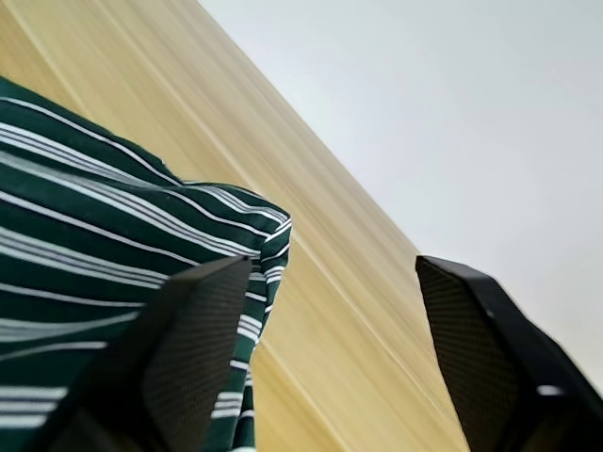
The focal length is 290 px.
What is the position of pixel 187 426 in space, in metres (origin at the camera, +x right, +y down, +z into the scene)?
(-0.027, 0.042, 0.065)

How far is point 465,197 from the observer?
51.5 centimetres

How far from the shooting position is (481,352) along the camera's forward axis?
0.207 ft

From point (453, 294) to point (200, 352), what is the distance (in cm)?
6.5

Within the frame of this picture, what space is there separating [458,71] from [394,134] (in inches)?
5.05

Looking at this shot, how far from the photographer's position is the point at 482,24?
16.53 inches

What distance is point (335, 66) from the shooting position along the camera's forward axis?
49.9cm

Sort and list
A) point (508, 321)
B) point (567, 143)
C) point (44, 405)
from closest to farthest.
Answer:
1. point (508, 321)
2. point (44, 405)
3. point (567, 143)

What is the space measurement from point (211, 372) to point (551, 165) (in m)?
0.59

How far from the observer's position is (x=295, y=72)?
52.3cm

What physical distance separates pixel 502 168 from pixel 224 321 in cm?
55.4

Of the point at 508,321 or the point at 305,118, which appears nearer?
the point at 508,321

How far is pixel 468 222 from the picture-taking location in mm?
530

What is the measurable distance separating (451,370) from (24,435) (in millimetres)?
150

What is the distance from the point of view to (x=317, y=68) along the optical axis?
50.9 centimetres

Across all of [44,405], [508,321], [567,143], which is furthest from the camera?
[567,143]

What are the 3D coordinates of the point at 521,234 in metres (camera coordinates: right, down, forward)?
(0.384, -0.011, 0.509)

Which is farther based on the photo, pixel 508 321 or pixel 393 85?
pixel 393 85

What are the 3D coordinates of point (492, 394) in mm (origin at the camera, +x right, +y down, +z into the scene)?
(39, 32, 60)

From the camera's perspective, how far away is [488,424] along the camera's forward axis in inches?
2.43

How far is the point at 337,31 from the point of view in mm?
478

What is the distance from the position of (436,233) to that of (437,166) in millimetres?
128
